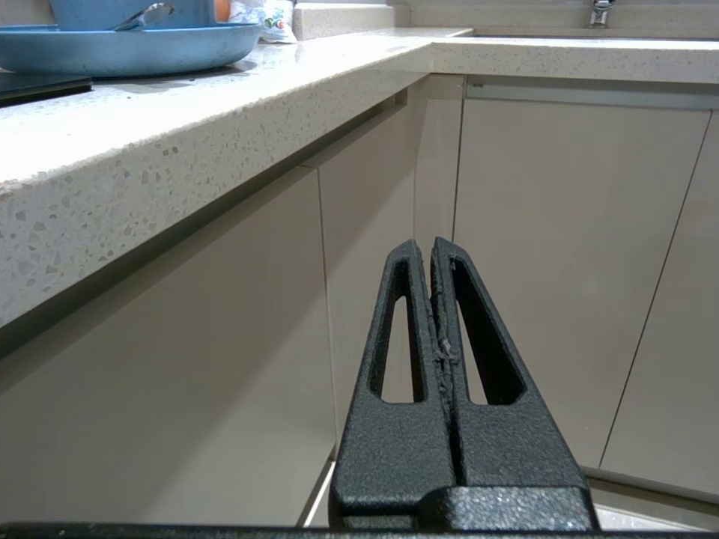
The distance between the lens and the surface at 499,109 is 67.8 cm.
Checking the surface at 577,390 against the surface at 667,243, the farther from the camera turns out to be the surface at 577,390.
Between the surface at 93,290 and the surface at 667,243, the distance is 73.3 cm.
